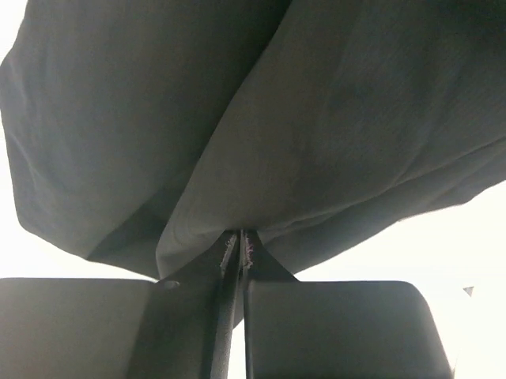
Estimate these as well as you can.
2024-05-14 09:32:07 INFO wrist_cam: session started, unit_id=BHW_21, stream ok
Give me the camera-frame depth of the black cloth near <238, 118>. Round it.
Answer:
Roughly 5 inches.
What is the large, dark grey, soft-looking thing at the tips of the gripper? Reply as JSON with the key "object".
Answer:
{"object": "cloth"}
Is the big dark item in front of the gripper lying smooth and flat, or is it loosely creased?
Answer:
Loosely creased
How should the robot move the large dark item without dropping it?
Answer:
Pinch it firmly and lift slowly
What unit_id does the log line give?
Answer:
BHW_21
